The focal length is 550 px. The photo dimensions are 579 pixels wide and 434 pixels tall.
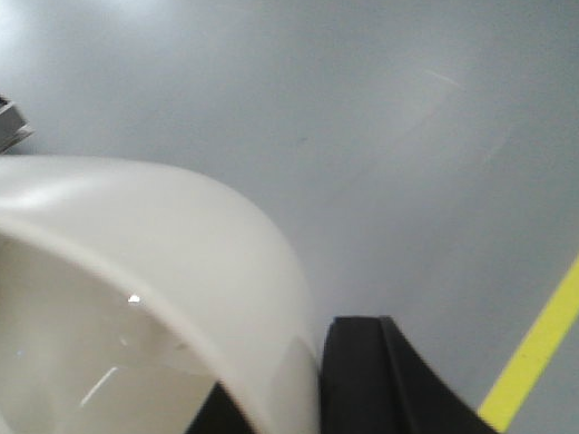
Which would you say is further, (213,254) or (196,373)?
(196,373)

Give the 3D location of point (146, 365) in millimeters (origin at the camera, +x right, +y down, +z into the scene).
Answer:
(-42, 44, 166)

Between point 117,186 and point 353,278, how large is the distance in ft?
3.998

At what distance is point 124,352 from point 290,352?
8.3 cm

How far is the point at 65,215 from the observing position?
9.3 cm

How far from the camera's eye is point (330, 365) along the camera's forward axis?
0.099 meters

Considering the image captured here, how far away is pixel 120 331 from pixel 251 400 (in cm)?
9.6

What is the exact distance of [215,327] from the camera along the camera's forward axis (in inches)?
3.53

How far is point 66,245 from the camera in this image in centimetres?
8.6

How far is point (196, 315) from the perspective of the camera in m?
0.090

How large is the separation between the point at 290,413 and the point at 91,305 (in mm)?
96

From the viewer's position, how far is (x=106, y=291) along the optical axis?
160mm

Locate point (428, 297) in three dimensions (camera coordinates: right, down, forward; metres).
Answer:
(0.309, 0.180, 1.220)

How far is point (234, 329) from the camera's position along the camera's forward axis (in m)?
0.093

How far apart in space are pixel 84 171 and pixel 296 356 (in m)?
0.055

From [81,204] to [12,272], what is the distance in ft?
0.221

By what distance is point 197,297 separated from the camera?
9.4 cm

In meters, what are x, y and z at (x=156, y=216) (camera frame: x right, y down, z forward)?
(-0.026, 0.000, 0.108)

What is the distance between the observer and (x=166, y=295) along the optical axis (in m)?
0.089

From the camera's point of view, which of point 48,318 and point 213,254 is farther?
point 48,318

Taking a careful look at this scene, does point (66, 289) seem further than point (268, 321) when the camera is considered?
Yes
